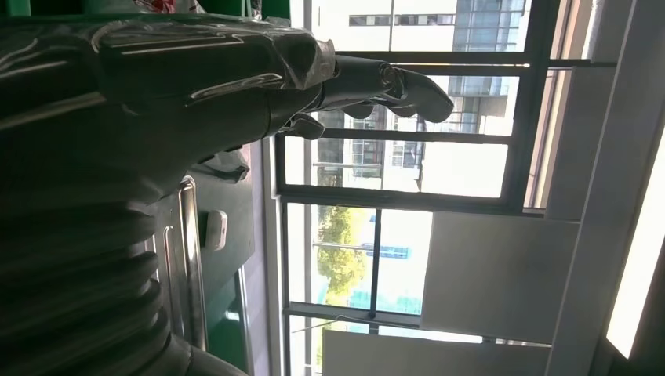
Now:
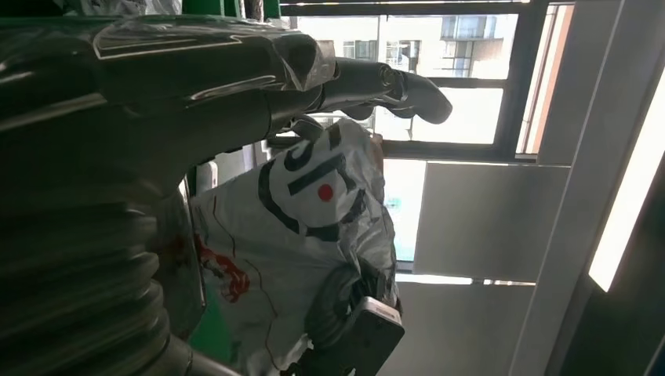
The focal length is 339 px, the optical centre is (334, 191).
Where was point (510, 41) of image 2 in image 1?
[513, 101]
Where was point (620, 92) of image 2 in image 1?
[624, 150]
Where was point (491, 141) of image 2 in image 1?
[498, 195]
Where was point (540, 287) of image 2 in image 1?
[557, 350]
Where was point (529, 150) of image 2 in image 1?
[537, 204]
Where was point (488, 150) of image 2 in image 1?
[496, 203]
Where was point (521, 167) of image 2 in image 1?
[529, 220]
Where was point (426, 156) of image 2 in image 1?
[435, 208]
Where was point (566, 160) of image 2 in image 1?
[575, 216]
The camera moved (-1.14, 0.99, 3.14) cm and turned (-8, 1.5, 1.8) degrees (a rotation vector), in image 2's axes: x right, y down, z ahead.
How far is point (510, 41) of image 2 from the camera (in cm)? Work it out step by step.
In image 1: (513, 101)
Lens distortion: small
Corrected for the turn = (513, 101) rotated by (8, -1.5, -1.8) degrees = (507, 44)
Shift in x = 507 - 510 = -3 px, too small to triangulate
Estimated depth: about 274.8 cm
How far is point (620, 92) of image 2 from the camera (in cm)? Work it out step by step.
In image 1: (624, 150)
Lens distortion: small
Corrected for the turn = (624, 150) rotated by (8, -1.5, -1.8) degrees = (615, 93)
Shift in x = 615 - 620 = -5 px, too small to triangulate
Estimated depth: about 241.8 cm
